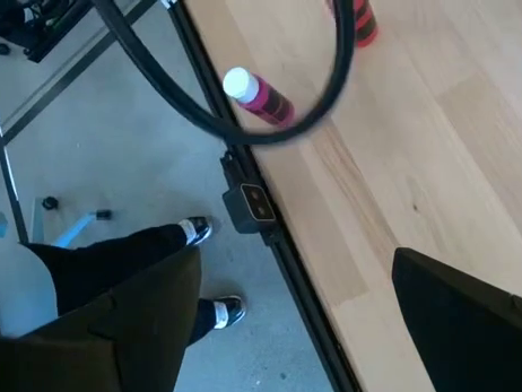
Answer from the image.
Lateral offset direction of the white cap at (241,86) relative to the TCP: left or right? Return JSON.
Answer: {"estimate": "left"}
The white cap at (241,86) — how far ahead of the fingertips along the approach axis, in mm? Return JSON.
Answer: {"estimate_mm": 246}
